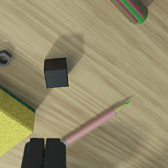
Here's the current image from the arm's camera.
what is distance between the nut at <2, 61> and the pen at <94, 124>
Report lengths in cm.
14.7
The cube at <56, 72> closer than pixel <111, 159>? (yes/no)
yes
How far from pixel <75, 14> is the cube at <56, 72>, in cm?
6.4
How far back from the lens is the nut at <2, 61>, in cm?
27.4
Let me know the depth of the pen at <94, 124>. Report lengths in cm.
33.6
